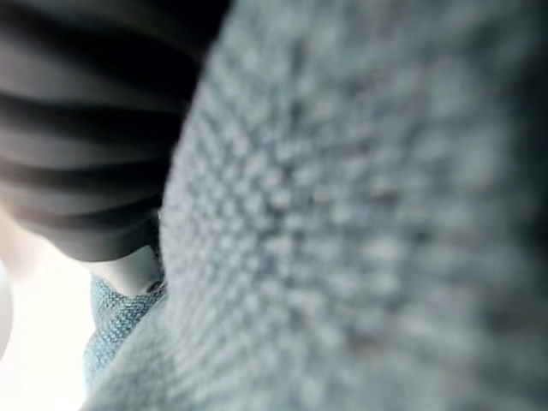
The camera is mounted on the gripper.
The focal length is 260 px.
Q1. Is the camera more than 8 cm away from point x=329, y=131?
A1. nope

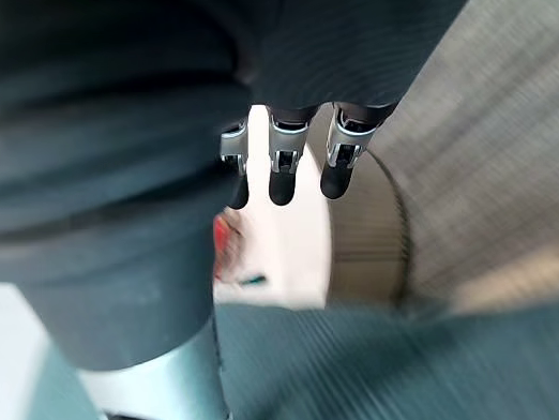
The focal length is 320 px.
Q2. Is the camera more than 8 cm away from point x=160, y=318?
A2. nope

